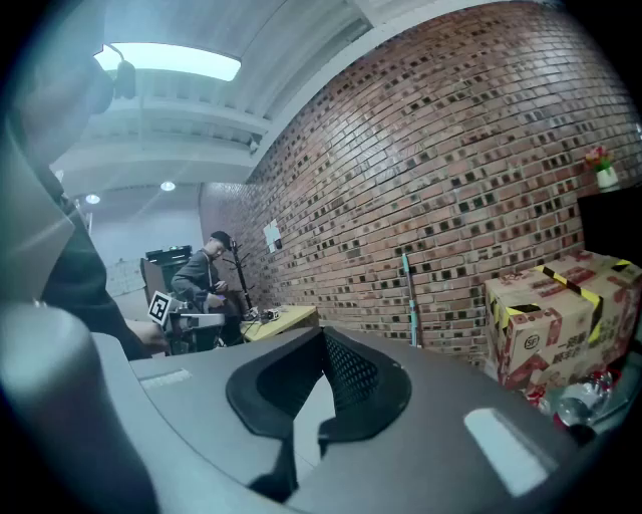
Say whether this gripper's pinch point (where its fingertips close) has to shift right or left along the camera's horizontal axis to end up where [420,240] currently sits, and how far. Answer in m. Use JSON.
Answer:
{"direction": "right", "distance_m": 0.524}

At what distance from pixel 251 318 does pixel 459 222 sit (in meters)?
1.668

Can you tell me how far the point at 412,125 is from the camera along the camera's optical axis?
597 mm

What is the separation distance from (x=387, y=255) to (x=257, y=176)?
1727 millimetres

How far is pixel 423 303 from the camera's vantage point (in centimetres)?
74.5

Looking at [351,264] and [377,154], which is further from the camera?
[351,264]

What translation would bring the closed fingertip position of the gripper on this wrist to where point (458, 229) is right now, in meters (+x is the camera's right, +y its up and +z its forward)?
(0.666, 0.176, 0.474)

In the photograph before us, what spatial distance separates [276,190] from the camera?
1437 millimetres

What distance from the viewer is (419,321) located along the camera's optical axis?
0.769m

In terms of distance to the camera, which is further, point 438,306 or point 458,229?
point 438,306

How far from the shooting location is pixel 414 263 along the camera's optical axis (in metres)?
0.754

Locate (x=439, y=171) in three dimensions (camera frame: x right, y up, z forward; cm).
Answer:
(58.0, 41.4, 58.1)

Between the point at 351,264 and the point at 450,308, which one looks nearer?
the point at 450,308

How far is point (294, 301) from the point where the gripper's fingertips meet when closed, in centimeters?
153.6

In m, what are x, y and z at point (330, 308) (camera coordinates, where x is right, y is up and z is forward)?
(0.066, -0.453, 1.226)

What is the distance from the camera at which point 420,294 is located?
2.464 ft

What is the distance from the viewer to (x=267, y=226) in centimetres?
163.8

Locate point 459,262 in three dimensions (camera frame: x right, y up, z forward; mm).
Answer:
(681, -39, 598)

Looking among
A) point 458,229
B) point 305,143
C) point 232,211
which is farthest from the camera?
point 232,211

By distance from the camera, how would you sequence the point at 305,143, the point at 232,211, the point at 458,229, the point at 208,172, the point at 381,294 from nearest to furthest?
the point at 458,229, the point at 381,294, the point at 305,143, the point at 208,172, the point at 232,211

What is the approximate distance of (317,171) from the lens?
1.067 m

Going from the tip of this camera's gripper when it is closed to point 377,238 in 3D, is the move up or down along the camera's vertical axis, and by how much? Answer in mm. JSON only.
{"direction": "up", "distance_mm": 151}

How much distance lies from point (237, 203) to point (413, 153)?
2429 millimetres

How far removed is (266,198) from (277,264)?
0.752 metres

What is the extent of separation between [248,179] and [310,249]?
1462 mm

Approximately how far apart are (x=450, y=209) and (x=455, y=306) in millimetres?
507

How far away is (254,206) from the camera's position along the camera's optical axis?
5.864 ft
